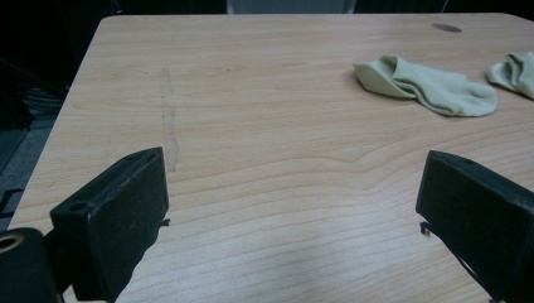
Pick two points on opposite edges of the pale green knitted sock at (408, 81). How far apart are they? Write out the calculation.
Real span ≈ 14.0 cm
Edges: (353, 66), (495, 107)
Apparent span = √((495 − 353)² + (107 − 66)²) = 148 px
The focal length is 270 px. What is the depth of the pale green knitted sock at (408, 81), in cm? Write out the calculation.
Depth = focal length × real span / apparent span = 270 × 14.0 / 148 = 25.5 cm
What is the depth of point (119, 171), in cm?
7.4
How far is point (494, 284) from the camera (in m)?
0.065
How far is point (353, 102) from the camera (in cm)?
25.6
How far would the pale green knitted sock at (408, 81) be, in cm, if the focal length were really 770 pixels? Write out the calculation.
Depth = focal length × real span / apparent span = 770 × 14.0 / 148 = 72.8 cm
